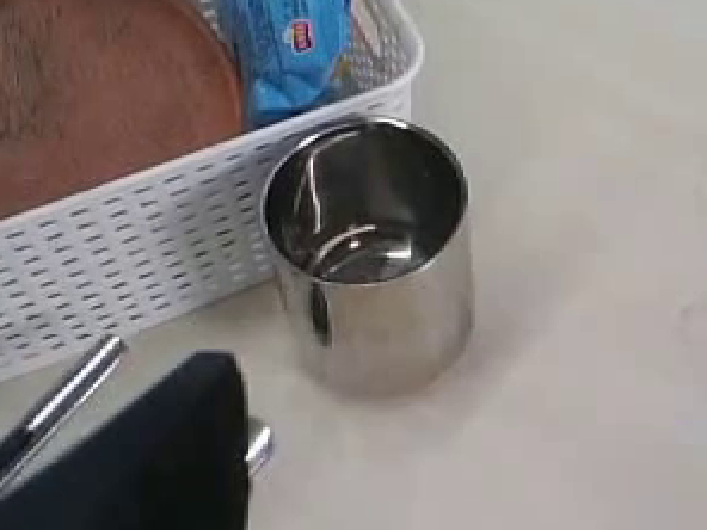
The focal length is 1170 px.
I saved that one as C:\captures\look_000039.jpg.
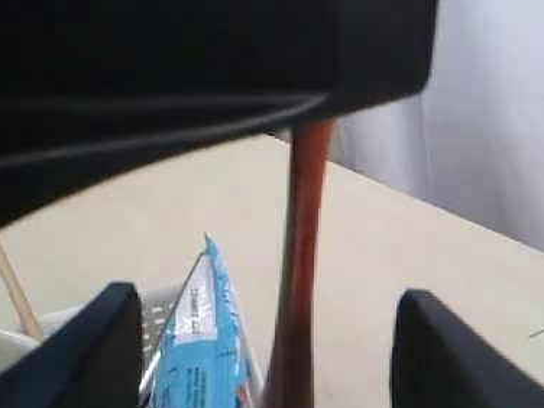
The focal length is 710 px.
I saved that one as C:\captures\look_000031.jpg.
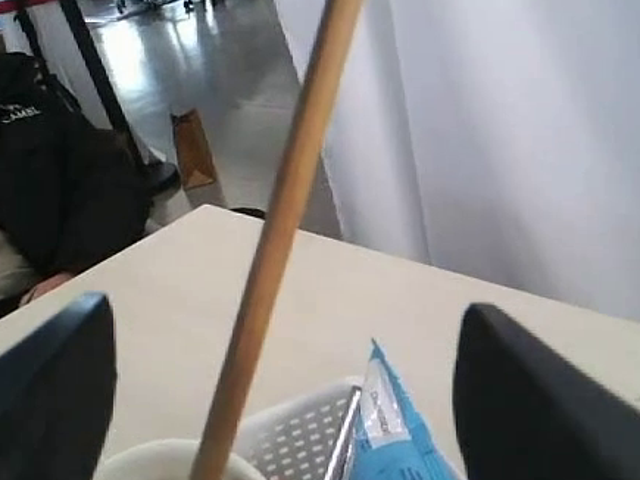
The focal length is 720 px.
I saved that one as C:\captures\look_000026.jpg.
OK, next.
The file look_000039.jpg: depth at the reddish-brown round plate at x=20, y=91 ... 18.1in
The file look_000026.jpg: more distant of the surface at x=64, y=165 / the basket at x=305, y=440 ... the surface at x=64, y=165
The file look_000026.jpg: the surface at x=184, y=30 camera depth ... 183.4in
